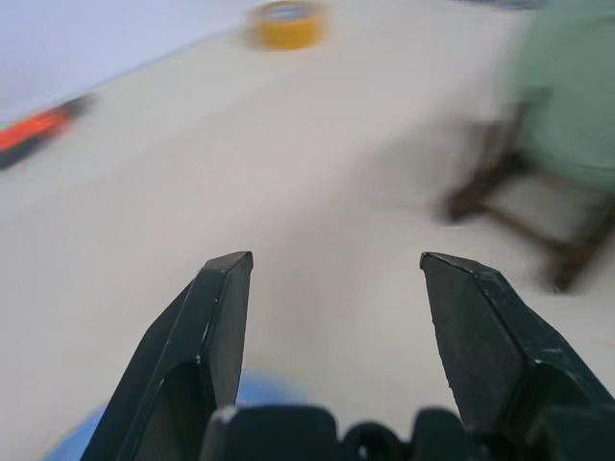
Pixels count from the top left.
Depth comparison between the spot at (x=566, y=306) and the spot at (x=237, y=318): which is farther?
The spot at (x=566, y=306), I'd say.

Depth estimate for the spot at (x=507, y=230), please.
The spot at (x=507, y=230) sits about 0.295 meters away.

the depth at the spot at (x=144, y=339)?
0.065 meters from the camera.

In this picture, how far from the camera is the spot at (x=575, y=281)?
Somewhere near 0.264 meters.

